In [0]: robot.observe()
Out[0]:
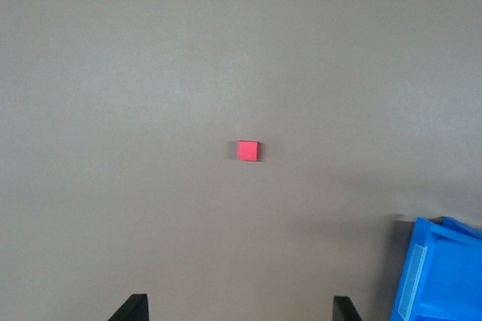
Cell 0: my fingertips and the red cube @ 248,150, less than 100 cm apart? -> Yes.
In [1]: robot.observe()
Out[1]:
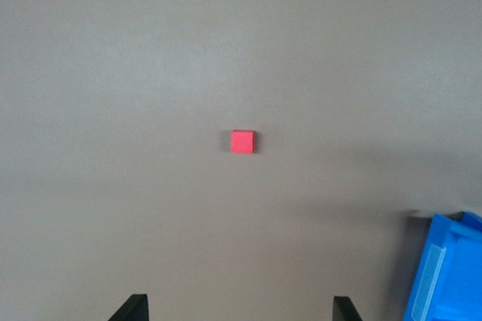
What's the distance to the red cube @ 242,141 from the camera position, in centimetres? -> That's 50.5 cm.
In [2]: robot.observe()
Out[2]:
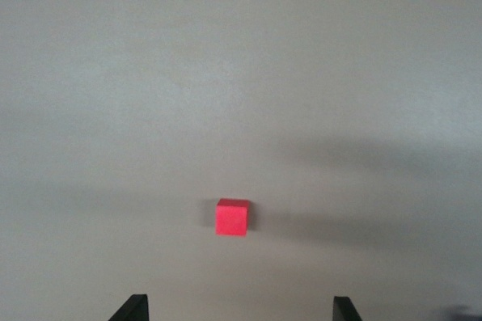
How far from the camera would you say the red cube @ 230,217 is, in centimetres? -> About 34.4 cm from the camera.
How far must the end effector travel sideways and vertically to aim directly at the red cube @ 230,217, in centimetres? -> 2.3 cm left and 2.5 cm up.
